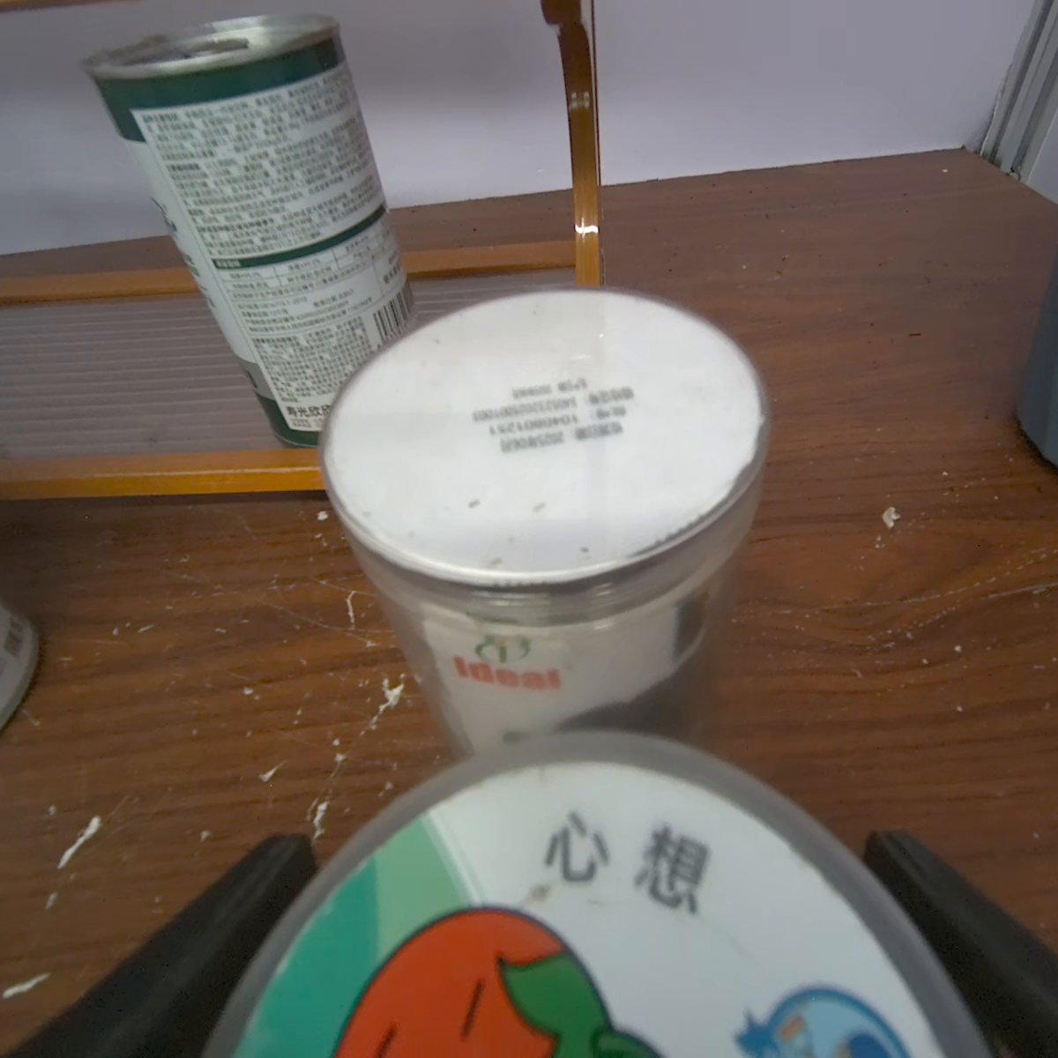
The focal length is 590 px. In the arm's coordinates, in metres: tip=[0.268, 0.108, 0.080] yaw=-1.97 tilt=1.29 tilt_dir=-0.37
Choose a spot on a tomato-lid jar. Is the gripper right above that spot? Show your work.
Tomato-lid jar: at (607, 935)
Spot straight below the gripper: (566, 871)
Offset right in the image ≈ 0.008 m
Offset up in the image ≈ -0.015 m
Image right, in the arm's axes = (cos(yaw), sin(yaw)) = (cos(-1.97), sin(-1.97)) = (-0.389, -0.921)
Image up, in the arm's axes = (-sin(yaw), cos(yaw)) = (0.921, -0.389)
Move = offset right × image right + offset up × image up = 0.008 × (-0.389, -0.921) + (-0.015) × (0.921, -0.389) = (-0.017, -0.002) m
Target = tip + move = (0.268, 0.108) + (-0.017, -0.002) = (0.251, 0.106) m
Length of the move = √((-0.017)² + (-0.002)²) = 0.017 m
Lined up (within 0.02 m)? 0.017 < 0.02, so yes
